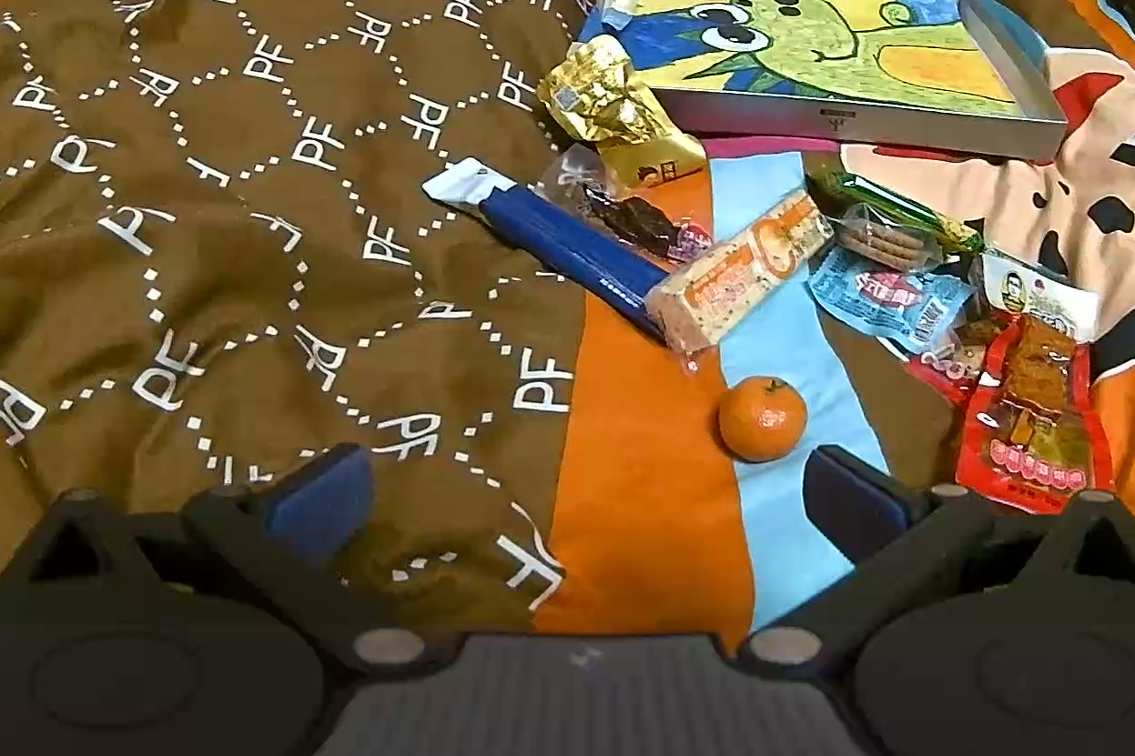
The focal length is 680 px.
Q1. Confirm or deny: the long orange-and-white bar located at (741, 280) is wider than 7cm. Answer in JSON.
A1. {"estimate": false}

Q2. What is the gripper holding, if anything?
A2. Nothing, its jaws are open

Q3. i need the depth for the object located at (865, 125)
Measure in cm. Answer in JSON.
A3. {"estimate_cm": 41.0}

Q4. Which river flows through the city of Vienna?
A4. The Danube flows through Vienna.

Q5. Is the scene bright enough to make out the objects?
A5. Yes, the scene is lit well enough to see the objects clearly.

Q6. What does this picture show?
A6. An open gripper faces a patterned fabric surface scattered with packaged snacks, a small orange citrus fruit and a box with a colourful cartoon picture.

